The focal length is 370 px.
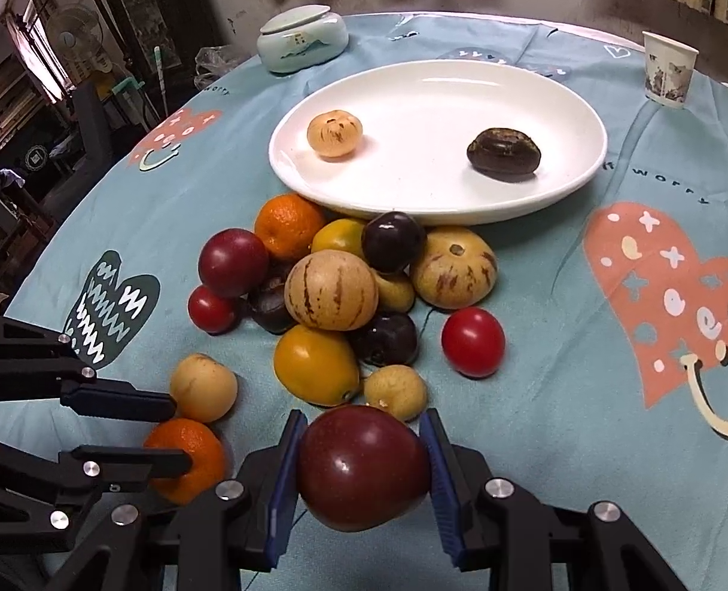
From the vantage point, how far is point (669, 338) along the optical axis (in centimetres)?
14.9

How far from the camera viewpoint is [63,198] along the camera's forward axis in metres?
1.506

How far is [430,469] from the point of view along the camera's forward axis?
96mm

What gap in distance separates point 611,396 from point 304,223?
192mm

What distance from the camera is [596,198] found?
211 millimetres

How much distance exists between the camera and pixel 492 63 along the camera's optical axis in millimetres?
292

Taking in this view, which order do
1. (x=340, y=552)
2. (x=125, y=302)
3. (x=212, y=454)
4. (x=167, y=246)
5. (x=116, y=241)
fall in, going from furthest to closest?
(x=116, y=241), (x=167, y=246), (x=125, y=302), (x=212, y=454), (x=340, y=552)

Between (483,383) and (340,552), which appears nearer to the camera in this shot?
(340,552)

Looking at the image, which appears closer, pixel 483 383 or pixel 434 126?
pixel 483 383

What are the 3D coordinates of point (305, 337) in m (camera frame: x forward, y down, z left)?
(0.163, 0.019, 0.026)

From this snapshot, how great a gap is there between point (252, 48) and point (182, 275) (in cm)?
153.4

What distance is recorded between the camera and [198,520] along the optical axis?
0.200ft

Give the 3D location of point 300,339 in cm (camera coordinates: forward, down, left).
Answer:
(16.4, 1.9, 2.9)

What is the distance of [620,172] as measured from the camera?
0.731ft

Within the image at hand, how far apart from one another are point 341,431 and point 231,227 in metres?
0.224

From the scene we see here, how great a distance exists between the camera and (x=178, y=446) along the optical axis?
15.0cm

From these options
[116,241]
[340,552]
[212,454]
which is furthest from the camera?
[116,241]

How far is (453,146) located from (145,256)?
0.273 metres

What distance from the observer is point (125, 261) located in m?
0.289

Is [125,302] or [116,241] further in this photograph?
[116,241]

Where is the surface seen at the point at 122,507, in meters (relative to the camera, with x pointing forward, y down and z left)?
(0.061, 0.047, 0.056)

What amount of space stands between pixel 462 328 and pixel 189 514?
13.1 cm

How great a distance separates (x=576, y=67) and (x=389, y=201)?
0.336 metres
